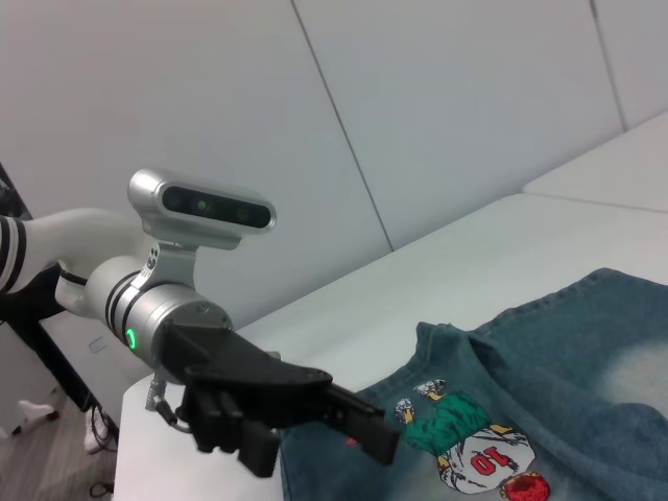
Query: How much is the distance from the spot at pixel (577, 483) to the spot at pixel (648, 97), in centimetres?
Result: approximately 74.2 centimetres
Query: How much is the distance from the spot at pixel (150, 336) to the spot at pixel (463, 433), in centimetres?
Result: approximately 22.4 centimetres
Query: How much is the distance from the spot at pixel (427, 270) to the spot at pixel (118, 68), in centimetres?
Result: approximately 43.7 centimetres
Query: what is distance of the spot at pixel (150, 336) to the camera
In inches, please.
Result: approximately 16.5 inches
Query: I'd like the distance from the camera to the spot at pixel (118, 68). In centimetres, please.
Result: approximately 75.3 centimetres
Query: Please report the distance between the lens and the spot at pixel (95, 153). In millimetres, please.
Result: approximately 768 millimetres
